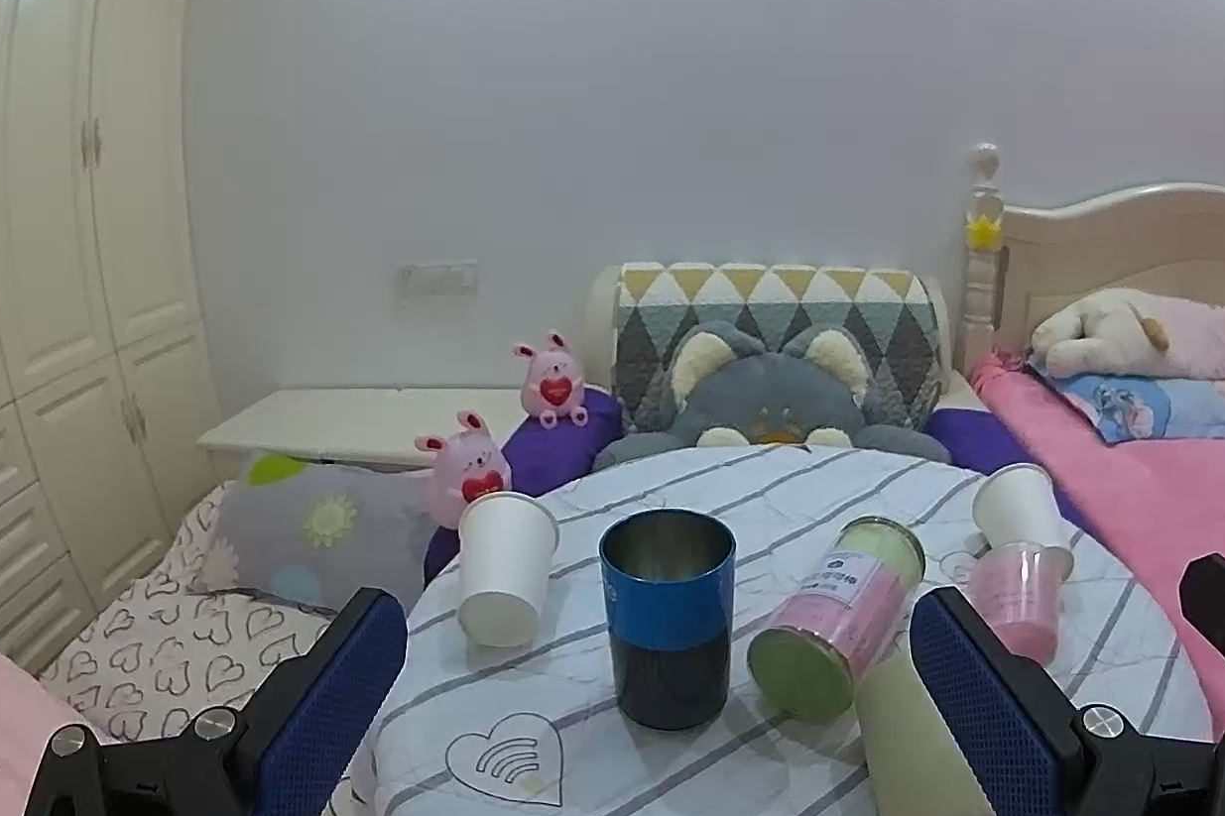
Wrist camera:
If a robot mixed up left and right and fetched what it thought was the left one of the blue metal cup seen at (665, 633) and the pale green cup seen at (925, 766) in this image, which would it bring, the pale green cup seen at (925, 766) or the blue metal cup seen at (665, 633)? Answer: The pale green cup.
If a lamp at the camera lit two equally pale objects, which would get more light, the pale green cup seen at (925, 766) or the pink cup seen at (1020, 598)? Answer: The pale green cup.
Which would a vertical shutter slit moving right-to-left across the frame expose last, the white paper cup seen at (501, 580) or the pale green cup seen at (925, 766)? Answer: The white paper cup.
Suppose an object were set at the exact midpoint of the blue metal cup seen at (665, 633) and the pink cup seen at (1020, 598). Would it show up right of the blue metal cup seen at (665, 633) in the image? Answer: Yes.
In a copy of this image mirrored top-to-bottom, is the pink cup seen at (1020, 598) to the left or right of the white paper cup seen at (501, 580)? Answer: Right.
